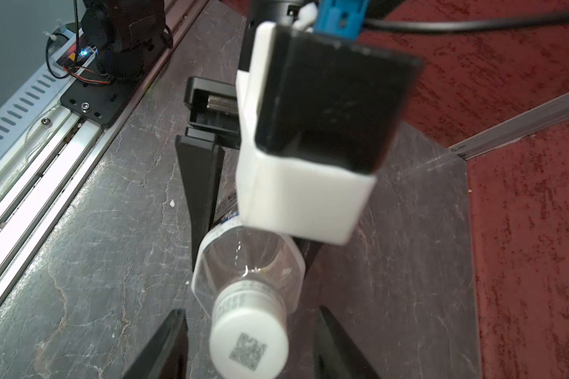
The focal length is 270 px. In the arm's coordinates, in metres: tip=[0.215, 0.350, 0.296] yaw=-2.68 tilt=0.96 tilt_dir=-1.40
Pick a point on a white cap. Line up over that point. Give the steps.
White cap: pixel (248, 346)
Going straight down, the gripper lands at: (248, 324)
Offset right in the image ≈ 0.000 m
Offset up in the image ≈ -0.006 m
Image right, in the arm's axes = (cos(yaw), sin(yaw)) = (cos(-2.68), sin(-2.68)) = (-0.895, -0.445)
Image up, in the arm's axes = (-sin(yaw), cos(yaw)) = (0.445, -0.895)
Move = offset right × image right + offset up × image up = 0.000 × (-0.895, -0.445) + (-0.006) × (0.445, -0.895) = (-0.003, 0.005) m
Goal = tip + move = (0.215, 0.350) + (-0.003, 0.005) = (0.212, 0.355) m
Length of the move = √((-0.003)² + 0.005²) = 0.006 m
Already lined up (within 0.02 m)? 0.006 < 0.02, so yes
